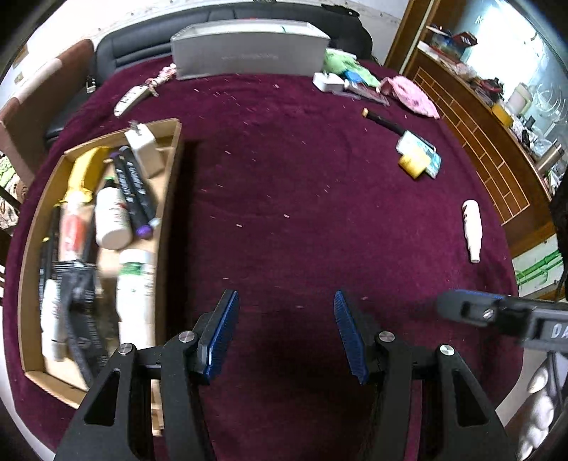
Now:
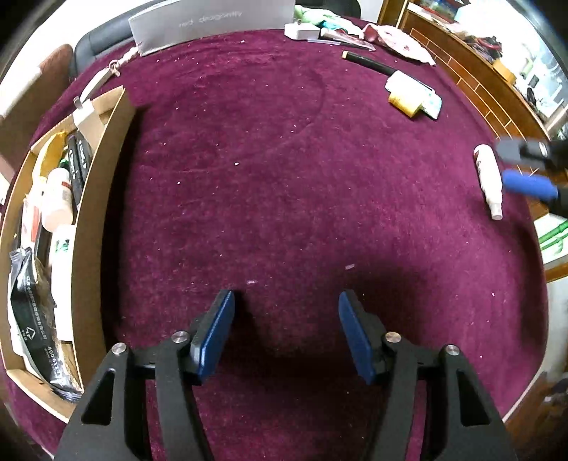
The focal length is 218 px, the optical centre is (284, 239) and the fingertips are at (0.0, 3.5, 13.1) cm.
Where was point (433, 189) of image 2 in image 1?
[426, 240]
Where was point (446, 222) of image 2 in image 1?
[434, 266]
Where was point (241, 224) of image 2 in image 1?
[292, 264]
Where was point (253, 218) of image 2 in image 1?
[300, 261]
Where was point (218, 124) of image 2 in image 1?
[267, 176]
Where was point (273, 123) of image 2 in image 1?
[311, 182]
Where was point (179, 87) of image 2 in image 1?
[227, 129]
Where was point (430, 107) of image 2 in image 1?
[431, 168]
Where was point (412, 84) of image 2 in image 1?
[418, 146]
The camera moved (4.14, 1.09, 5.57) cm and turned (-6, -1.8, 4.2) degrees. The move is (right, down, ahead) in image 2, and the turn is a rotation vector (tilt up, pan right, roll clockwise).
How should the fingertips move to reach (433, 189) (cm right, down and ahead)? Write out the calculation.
In image 1: (426, 240)
Lens distortion: too large to triangulate
Depth by eye ≈ 16.0 cm
Right of the camera ≈ 13.4 cm
Down from the camera ≈ -4.5 cm
From the fingertips = (right, down, depth) - fingertips = (13.4, -4.5, 16.0) - (0.0, 3.5, 13.1) = (13.4, -8.0, 2.9) cm
Is that point where the fingertips would close? no
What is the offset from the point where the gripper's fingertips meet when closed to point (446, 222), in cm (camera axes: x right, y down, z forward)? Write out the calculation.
In image 1: (434, 266)
Lens distortion: too large to triangulate
Depth by eye ≈ 15.0 cm
Right of the camera ≈ 13.9 cm
Down from the camera ≈ -1.4 cm
From the fingertips = (right, down, depth) - fingertips = (13.9, -1.4, 15.0) - (0.0, 3.5, 13.1) = (13.9, -4.9, 1.9) cm
Is that point where the fingertips would close? no
